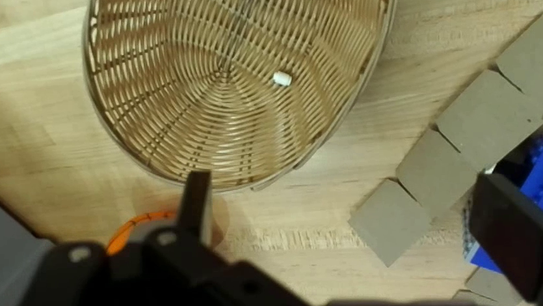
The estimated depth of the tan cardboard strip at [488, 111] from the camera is 0.290 m.
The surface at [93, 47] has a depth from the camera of 0.287 m.
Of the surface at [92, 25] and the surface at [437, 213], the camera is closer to the surface at [92, 25].
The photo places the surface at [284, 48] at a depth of 0.311 m.
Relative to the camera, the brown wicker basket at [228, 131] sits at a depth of 0.341 m.
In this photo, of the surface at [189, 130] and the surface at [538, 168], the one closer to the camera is the surface at [538, 168].
